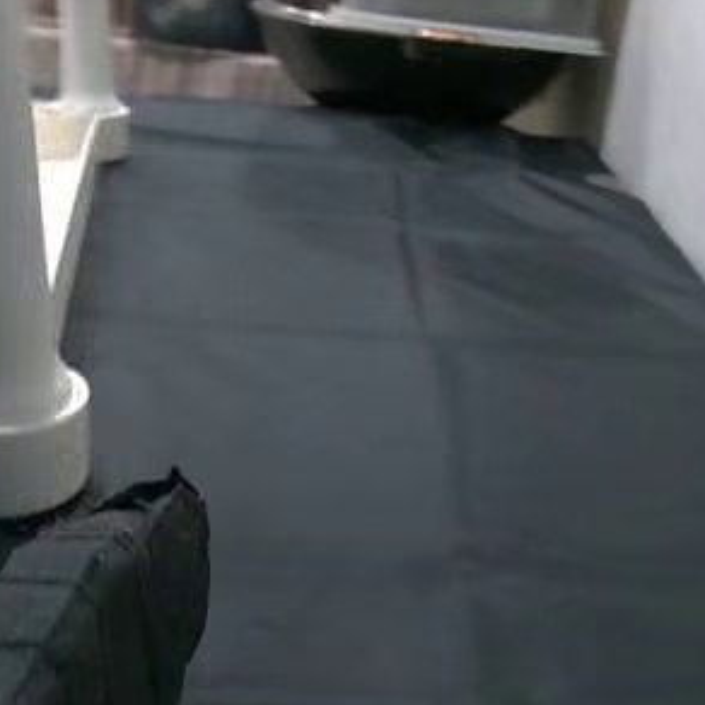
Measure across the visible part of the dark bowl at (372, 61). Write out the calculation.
Real span ≈ 29.4 cm
Endpoints: (264, 33), (528, 102)
Apparent span = √((528 − 264)² + (102 − 33)²) = 273 px
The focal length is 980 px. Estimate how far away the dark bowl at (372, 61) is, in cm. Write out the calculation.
Depth = focal length × real span / apparent span = 980 × 29.4 / 273 = 105.5 cm
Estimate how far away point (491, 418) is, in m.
0.451
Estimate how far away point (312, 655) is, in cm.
29.6
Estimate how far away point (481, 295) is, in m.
0.592
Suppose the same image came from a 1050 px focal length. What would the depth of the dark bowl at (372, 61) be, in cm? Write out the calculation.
Depth = focal length × real span / apparent span = 1050 × 29.4 / 273 = 113.1 cm
